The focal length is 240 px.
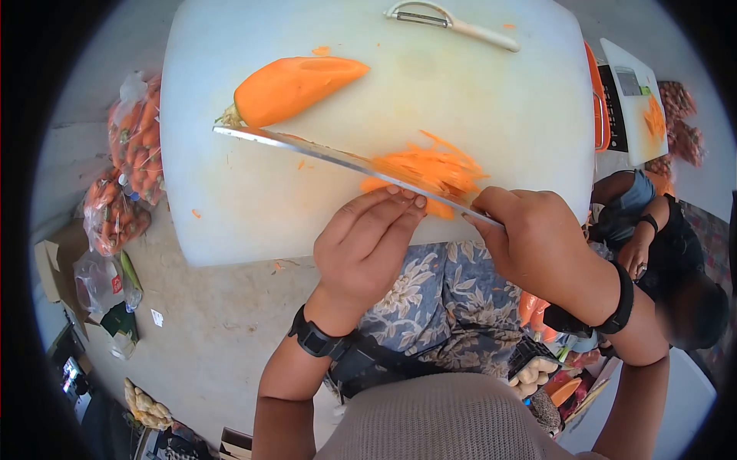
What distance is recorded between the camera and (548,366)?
0.778 m

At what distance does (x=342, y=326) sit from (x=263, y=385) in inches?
6.21

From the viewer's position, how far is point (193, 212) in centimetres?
18.4

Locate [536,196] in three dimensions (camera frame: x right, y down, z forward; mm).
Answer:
(102, -33, 139)

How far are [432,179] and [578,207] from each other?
243mm

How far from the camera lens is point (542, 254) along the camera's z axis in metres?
0.132

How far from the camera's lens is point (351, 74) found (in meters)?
0.152

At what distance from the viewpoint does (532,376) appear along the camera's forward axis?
0.727m

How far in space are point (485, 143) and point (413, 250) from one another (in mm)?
139

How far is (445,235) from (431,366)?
0.192 m

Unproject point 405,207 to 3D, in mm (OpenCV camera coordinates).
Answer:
(13, -29, 191)

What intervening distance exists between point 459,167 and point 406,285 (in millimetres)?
144

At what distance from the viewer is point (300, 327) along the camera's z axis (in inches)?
8.98

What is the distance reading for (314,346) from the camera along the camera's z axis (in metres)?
0.229

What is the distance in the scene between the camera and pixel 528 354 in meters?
0.745

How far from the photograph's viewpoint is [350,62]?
151 millimetres

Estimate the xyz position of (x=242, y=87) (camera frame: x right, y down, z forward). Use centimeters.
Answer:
(-10.8, -11.5, 11.9)
